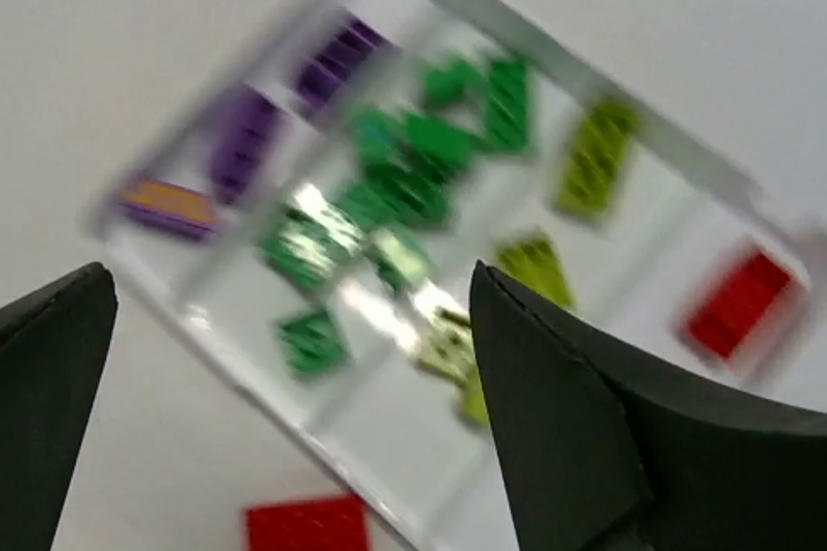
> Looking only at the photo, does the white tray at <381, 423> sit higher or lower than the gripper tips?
Lower.
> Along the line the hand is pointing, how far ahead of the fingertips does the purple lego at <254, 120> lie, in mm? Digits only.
203
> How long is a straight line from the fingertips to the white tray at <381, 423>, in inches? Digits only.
9.6
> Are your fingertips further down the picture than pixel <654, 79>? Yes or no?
Yes.
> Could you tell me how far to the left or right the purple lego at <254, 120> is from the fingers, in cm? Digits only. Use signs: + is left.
3.4
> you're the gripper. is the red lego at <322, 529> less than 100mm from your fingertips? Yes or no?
No.
